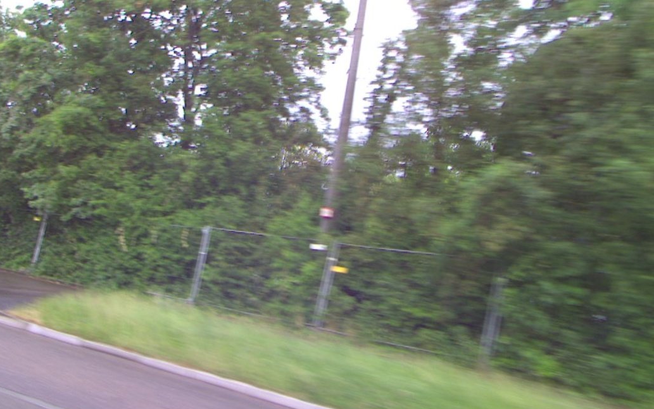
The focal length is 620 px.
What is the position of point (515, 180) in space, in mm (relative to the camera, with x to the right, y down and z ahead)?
(3080, -351, 10914)

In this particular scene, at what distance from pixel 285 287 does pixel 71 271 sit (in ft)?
25.5

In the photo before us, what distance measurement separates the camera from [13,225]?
20.1 m

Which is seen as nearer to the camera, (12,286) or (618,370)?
(618,370)

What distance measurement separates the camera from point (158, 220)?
1765 centimetres

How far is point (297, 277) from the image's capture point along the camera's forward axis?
552 inches

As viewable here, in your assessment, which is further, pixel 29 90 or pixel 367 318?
pixel 29 90

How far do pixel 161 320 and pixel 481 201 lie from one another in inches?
225

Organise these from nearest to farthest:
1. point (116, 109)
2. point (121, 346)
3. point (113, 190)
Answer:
1. point (121, 346)
2. point (113, 190)
3. point (116, 109)

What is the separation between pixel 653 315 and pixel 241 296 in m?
8.26

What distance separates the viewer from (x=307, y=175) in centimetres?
1568

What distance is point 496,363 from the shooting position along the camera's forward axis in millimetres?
10964

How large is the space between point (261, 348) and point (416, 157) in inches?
277

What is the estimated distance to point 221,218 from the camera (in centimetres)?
1545

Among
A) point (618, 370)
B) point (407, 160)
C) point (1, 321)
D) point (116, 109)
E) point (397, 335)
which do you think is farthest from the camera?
point (116, 109)

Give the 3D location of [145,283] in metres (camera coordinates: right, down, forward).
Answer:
(-4.75, 1.98, 15.88)

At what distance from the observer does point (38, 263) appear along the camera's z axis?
61.4 feet

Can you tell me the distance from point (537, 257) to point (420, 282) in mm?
2300

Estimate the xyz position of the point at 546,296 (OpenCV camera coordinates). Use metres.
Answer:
(3.58, 1.48, 10.72)

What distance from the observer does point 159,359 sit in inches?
328

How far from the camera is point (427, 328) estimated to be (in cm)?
1293

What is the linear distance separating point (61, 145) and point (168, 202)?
3.36m

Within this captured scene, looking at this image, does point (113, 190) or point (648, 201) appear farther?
point (113, 190)
